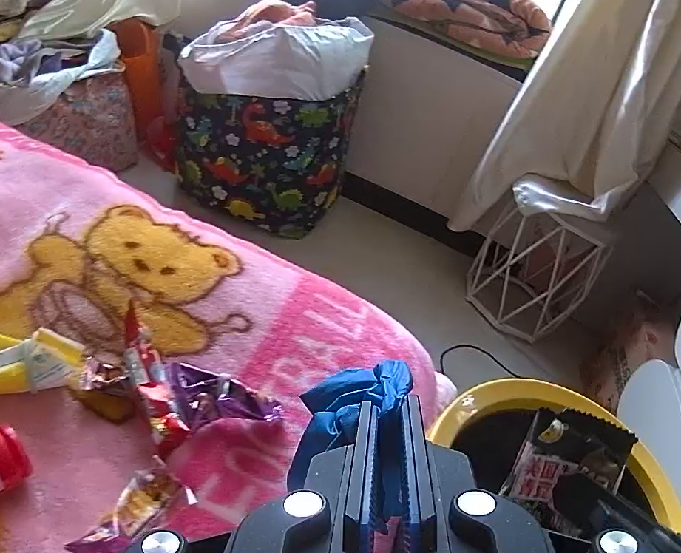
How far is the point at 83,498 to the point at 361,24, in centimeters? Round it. The actual distance between the point at 83,498 and the point at 361,24 is close to 132 cm.
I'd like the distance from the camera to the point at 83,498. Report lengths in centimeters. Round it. Measured from the camera, the point at 83,498 is 21 cm away.
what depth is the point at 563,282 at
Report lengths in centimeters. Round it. The camera is separated from the point at 563,282 by 117 cm.
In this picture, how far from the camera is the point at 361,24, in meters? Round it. From the viewpoint of this photo, the point at 361,24 is 1.19 m away.
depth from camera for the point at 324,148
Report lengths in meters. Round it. The estimated depth of the point at 324,148 from the camera is 1.22 m.
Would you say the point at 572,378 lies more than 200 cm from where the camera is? Nope
